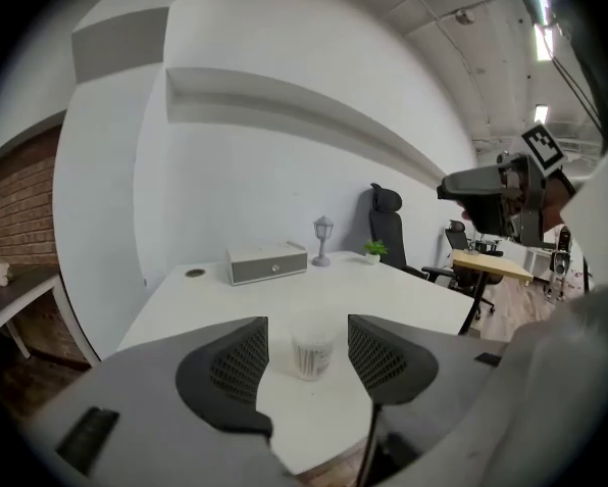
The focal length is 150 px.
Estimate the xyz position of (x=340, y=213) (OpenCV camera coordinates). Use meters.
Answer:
(0.207, -0.169, 0.853)

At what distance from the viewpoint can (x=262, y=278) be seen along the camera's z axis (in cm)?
43.4

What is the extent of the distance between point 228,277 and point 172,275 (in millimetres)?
191

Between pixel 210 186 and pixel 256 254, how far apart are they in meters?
0.367

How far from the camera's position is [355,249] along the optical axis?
0.968 m

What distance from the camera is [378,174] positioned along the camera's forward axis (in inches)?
36.98

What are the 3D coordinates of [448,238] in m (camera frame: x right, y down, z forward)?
(1.905, -0.050, 1.570)

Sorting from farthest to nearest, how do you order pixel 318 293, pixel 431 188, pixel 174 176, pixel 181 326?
pixel 431 188
pixel 174 176
pixel 318 293
pixel 181 326

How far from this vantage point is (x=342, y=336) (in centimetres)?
24.2

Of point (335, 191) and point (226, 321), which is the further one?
point (335, 191)

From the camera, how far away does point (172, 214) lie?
500 mm

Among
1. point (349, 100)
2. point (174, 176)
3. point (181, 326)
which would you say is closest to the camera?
point (181, 326)

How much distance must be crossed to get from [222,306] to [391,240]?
0.943 metres

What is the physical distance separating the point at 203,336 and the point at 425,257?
7.166ft

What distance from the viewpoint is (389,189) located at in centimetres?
101.7

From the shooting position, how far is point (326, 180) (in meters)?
0.771

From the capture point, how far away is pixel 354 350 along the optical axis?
0.322 feet

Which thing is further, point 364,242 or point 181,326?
point 364,242

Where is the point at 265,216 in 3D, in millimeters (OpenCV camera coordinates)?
(-172, -119, 674)

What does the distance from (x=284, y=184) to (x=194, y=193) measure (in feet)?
1.265

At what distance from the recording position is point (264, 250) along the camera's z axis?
48.8cm

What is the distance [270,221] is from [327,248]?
362mm

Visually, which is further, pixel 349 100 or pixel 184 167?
pixel 349 100
